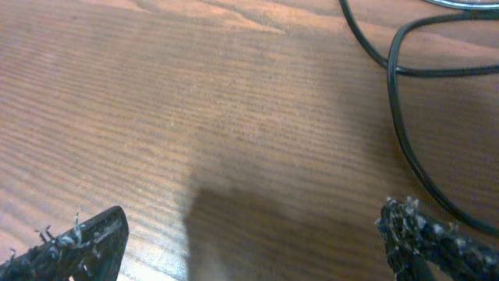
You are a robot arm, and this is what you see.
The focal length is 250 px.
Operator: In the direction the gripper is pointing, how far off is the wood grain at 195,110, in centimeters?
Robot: 7.1 cm in the pointing direction.
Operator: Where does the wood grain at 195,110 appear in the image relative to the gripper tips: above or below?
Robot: In the image, the wood grain at 195,110 is above the gripper tips.
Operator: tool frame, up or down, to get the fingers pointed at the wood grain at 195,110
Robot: It's up.
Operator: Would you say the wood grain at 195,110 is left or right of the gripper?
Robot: Should be left.
